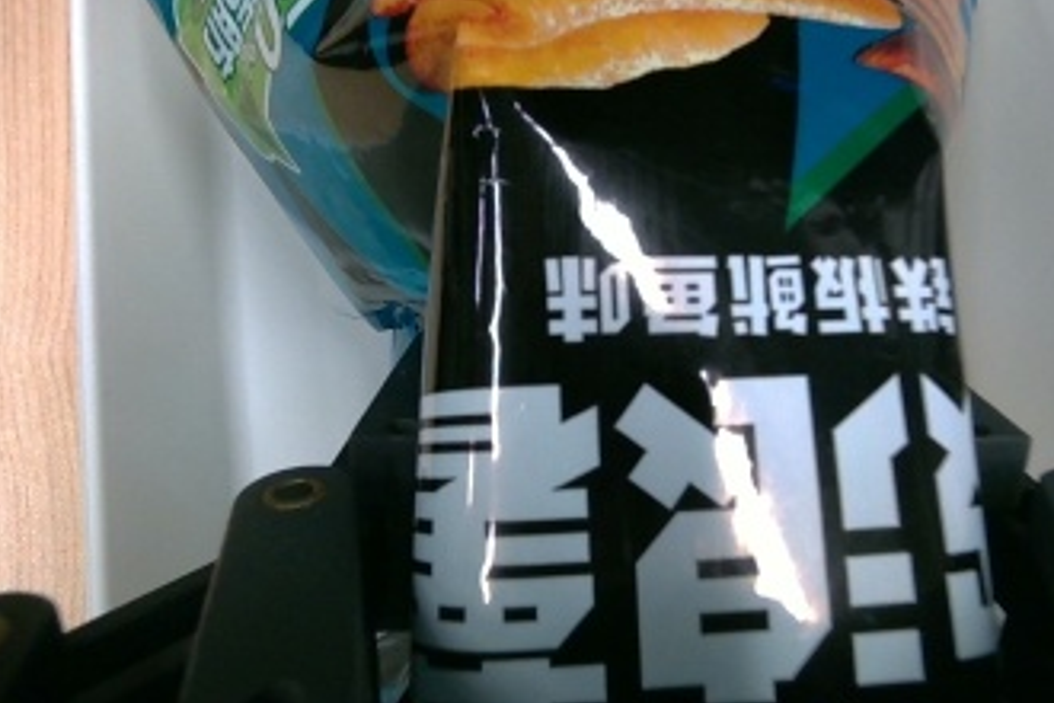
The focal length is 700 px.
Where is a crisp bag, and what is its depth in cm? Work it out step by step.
Pixel: (701, 522)
Endpoints: (427, 330), (954, 312)
Size in pixels = √((954 - 427)² + (330 - 312)²) = 527 px
Physical size ≈ 5.0 cm
Distance = focal length · physical size / size in pixels = 700 · 5.0 / 527 = 6.6 cm
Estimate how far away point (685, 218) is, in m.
0.07
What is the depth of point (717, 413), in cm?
6.3
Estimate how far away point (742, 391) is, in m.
0.06
